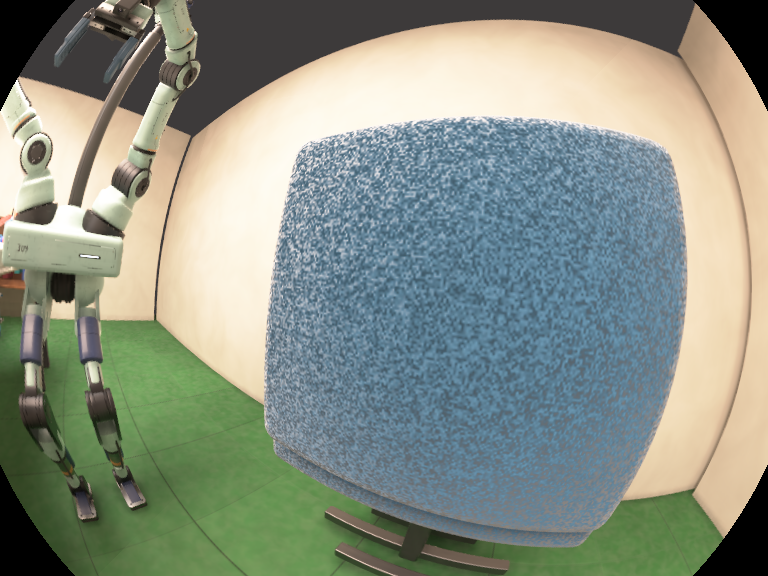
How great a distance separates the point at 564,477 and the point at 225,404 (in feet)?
5.008

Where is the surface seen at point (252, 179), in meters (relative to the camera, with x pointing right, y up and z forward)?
(-0.872, 0.720, 1.429)

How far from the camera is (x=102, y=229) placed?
0.340m

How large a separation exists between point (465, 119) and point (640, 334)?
252mm

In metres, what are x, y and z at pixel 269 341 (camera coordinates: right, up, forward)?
(-0.142, -0.067, 0.290)

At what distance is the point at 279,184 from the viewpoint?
1294mm

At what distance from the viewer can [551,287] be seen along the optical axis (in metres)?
0.168

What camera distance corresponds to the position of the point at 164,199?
214.6 cm

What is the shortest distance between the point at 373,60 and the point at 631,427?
5.890 feet

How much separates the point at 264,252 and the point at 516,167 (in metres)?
1.364

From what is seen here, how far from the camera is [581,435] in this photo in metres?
0.143

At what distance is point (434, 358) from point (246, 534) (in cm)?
82.1

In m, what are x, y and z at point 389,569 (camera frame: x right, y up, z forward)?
(0.014, -0.714, 0.358)

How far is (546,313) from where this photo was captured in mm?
168

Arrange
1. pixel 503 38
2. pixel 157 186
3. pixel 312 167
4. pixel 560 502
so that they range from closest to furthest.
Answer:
1. pixel 560 502
2. pixel 312 167
3. pixel 503 38
4. pixel 157 186

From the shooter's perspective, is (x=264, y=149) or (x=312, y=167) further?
(x=264, y=149)

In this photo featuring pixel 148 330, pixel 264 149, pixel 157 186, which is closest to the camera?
pixel 264 149

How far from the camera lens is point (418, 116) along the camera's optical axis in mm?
956

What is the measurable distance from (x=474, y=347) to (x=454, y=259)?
73mm

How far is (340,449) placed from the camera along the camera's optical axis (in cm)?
23.9

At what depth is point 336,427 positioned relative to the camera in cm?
24.2

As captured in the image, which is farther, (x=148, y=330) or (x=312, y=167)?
(x=148, y=330)
